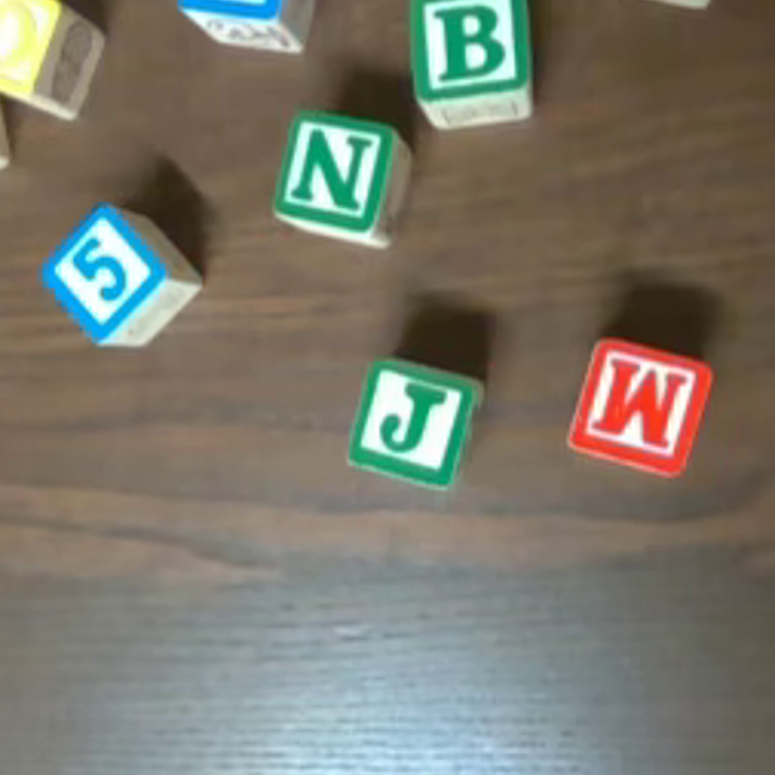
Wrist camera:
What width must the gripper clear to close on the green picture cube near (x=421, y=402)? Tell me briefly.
Probably around 0.030 meters.
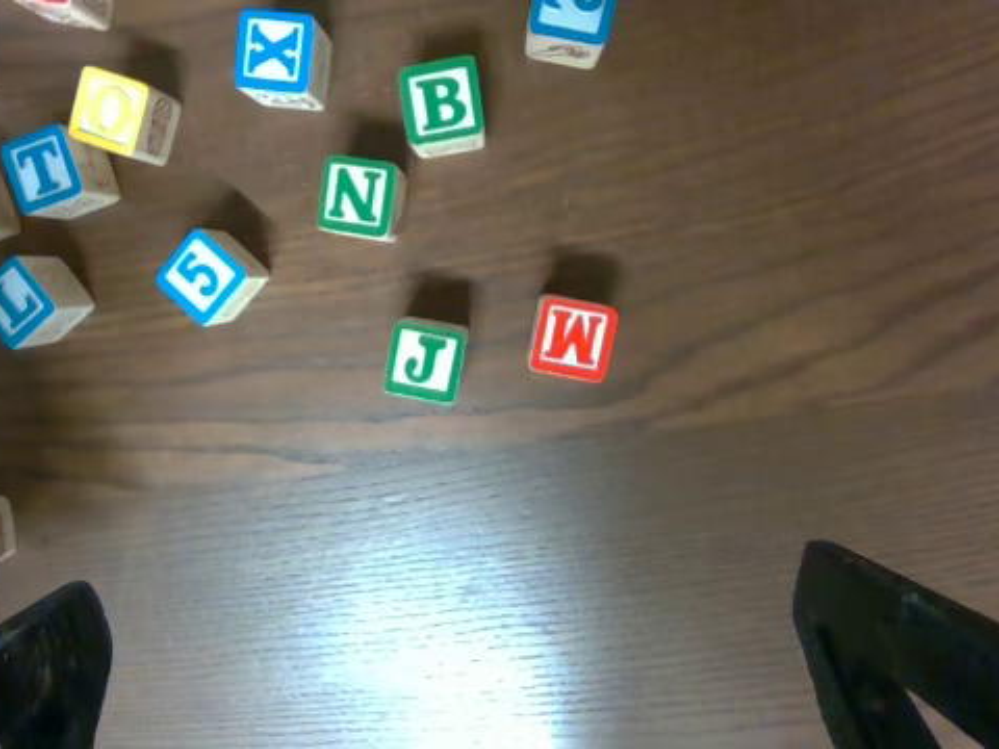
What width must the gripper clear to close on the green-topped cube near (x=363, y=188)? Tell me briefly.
Probably around 0.032 meters.
